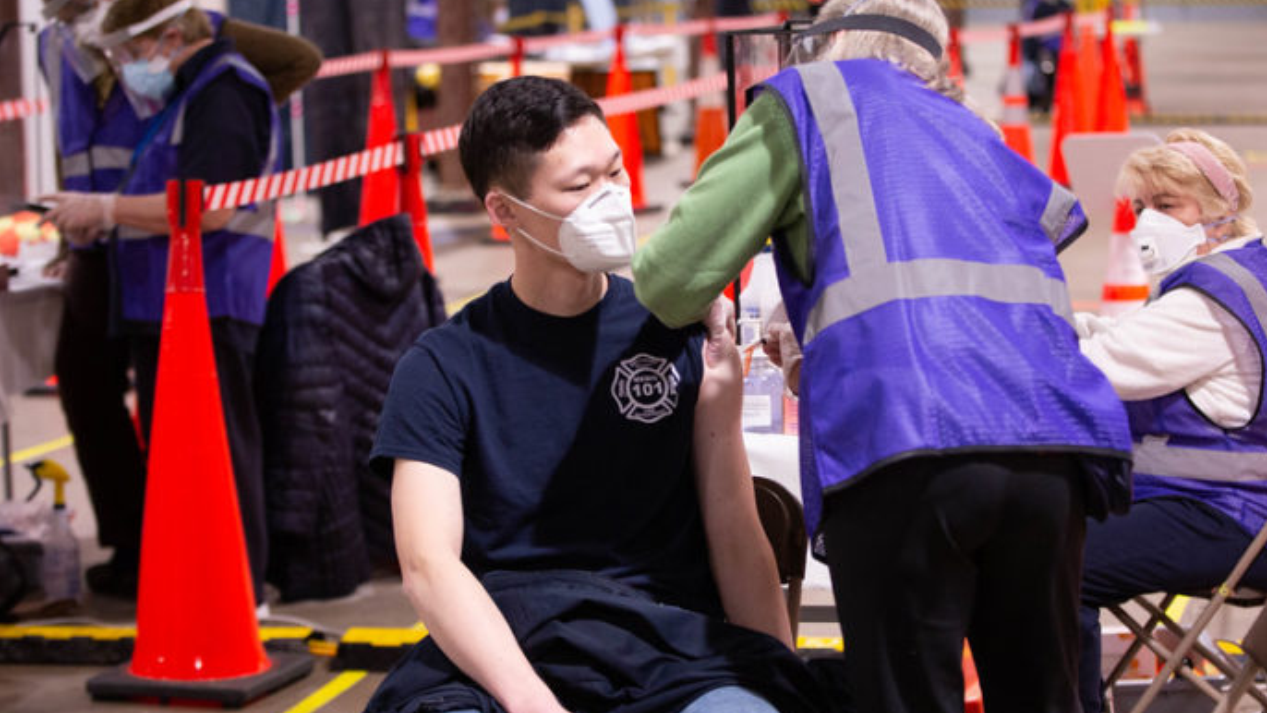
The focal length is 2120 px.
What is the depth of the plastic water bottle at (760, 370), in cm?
441.4
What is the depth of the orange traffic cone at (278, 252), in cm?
775.0
